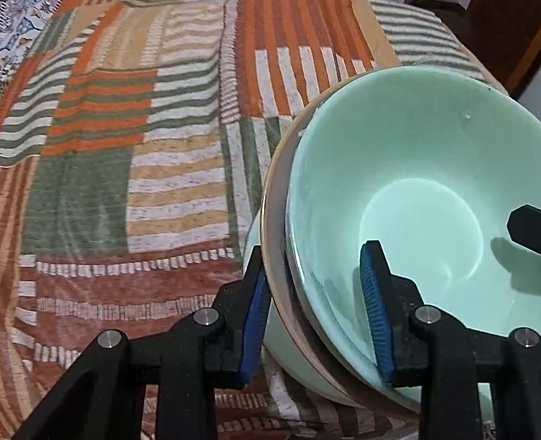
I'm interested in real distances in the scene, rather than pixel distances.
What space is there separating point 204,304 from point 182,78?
0.230 meters

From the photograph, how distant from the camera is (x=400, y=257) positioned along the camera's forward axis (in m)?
0.137

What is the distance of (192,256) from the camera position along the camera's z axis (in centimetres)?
23.6

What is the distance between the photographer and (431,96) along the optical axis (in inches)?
5.04

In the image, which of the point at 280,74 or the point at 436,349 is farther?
the point at 280,74

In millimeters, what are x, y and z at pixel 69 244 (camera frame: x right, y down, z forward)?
(-163, 26, 234)

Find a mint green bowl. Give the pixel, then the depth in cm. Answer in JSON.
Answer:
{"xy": [427, 185], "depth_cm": 14.8}

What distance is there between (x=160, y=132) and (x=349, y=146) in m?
0.210

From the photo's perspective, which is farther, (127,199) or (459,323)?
(127,199)

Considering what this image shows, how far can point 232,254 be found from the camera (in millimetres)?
234

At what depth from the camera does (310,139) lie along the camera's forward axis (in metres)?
0.102

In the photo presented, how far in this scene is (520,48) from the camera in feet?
4.394

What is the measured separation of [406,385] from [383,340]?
1.3cm

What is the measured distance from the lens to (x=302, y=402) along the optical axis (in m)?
0.193

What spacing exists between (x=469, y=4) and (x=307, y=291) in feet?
8.222

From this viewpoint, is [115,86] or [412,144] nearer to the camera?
[412,144]

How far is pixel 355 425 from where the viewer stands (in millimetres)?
188

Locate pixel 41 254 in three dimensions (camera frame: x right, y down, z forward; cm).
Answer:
(-18.9, 3.6, 22.6)
